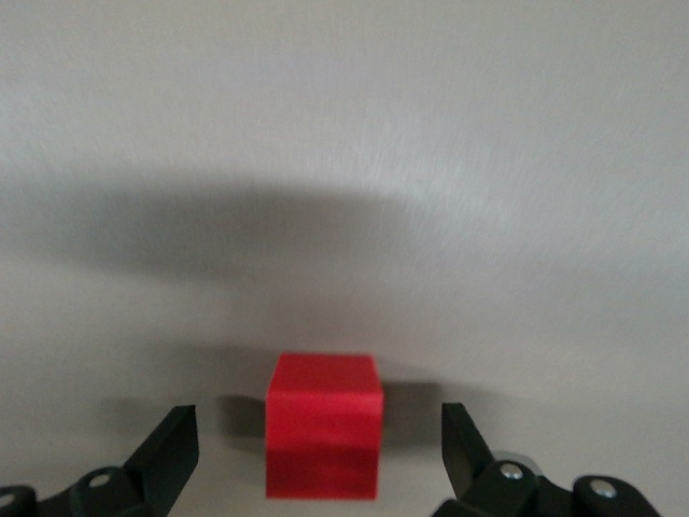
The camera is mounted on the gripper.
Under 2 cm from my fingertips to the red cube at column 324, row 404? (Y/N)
N
